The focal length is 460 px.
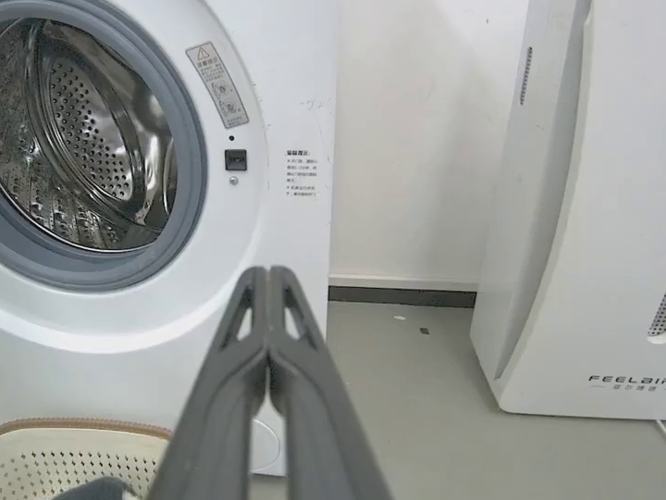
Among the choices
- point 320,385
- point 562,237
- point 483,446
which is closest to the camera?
point 320,385

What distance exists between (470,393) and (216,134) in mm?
663

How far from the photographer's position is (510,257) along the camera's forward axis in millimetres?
762

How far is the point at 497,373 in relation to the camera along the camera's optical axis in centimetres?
82.0

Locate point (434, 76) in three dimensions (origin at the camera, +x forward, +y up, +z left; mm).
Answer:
(885, 323, -185)

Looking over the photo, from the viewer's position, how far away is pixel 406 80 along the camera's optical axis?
887 mm

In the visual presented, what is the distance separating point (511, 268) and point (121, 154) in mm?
713

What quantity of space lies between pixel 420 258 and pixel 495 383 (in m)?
0.316

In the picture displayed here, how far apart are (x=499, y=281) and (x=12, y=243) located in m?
0.740

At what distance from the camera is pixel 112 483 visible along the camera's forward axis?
0.488 m

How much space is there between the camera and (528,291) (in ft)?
2.403

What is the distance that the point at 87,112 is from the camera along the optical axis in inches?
30.94

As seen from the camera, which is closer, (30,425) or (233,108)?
(233,108)

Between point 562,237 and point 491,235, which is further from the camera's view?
point 491,235

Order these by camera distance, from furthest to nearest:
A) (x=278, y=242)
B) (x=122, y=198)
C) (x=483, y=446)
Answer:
(x=122, y=198), (x=483, y=446), (x=278, y=242)

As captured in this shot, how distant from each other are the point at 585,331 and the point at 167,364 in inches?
23.24

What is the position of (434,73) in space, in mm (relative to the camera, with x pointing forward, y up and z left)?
(882, 328, -185)

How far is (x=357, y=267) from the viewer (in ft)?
3.466

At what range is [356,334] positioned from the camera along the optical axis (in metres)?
0.998

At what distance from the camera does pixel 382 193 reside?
3.217ft

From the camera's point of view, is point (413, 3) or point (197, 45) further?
point (413, 3)

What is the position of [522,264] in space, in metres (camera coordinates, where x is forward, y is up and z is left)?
(0.721, -0.021, -0.276)

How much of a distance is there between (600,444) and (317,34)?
29.58 inches
